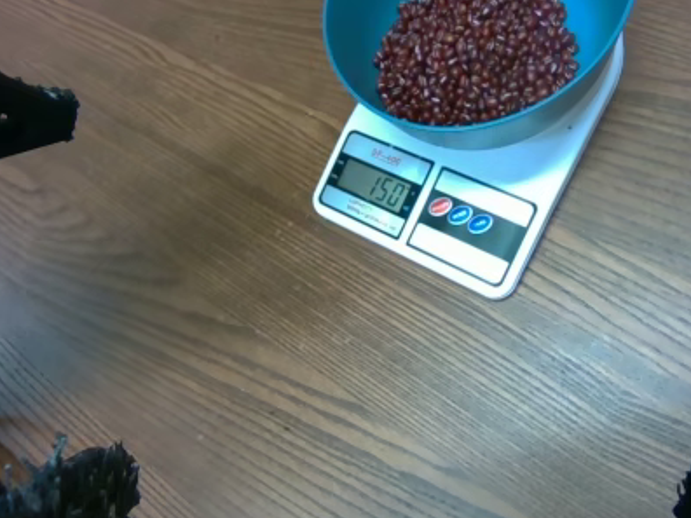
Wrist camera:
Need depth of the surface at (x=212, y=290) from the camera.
The surface at (x=212, y=290) has a depth from the camera of 43.3 centimetres.
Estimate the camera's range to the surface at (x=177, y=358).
Judging by eye, the surface at (x=177, y=358) is 43.0 centimetres from the camera.
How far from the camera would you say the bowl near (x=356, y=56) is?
The depth of the bowl near (x=356, y=56) is 34.2 centimetres.
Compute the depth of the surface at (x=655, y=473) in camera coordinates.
In this image, the depth of the surface at (x=655, y=473) is roughly 28.7 centimetres.
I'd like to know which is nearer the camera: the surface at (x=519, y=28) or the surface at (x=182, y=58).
The surface at (x=519, y=28) and the surface at (x=182, y=58) differ in depth, and the closer of them is the surface at (x=519, y=28).
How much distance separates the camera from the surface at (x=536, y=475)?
The surface at (x=536, y=475) lies at roughly 31.2 centimetres from the camera.
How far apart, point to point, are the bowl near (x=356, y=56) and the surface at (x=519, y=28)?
The distance from the bowl near (x=356, y=56) to the surface at (x=519, y=28) is 9.8 centimetres.
